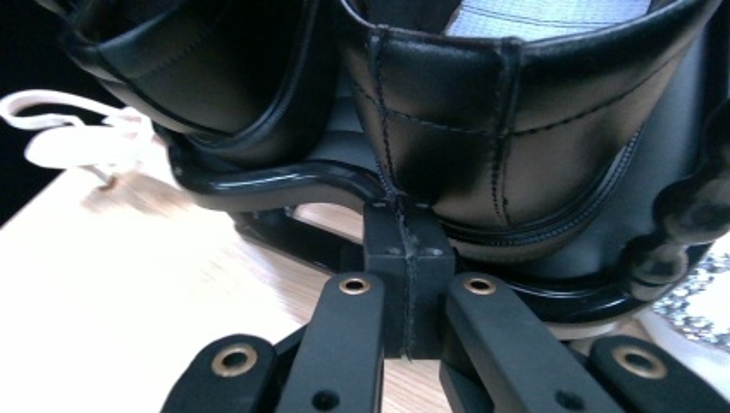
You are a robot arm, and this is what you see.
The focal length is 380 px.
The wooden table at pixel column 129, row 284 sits 0.315 m from the camera.
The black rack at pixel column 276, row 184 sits 0.189 m from the camera.
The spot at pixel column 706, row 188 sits 0.087 m from the camera.
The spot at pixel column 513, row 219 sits 0.095 m from the camera.
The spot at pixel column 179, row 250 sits 0.323 m from the camera.
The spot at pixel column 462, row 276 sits 0.079 m from the camera.
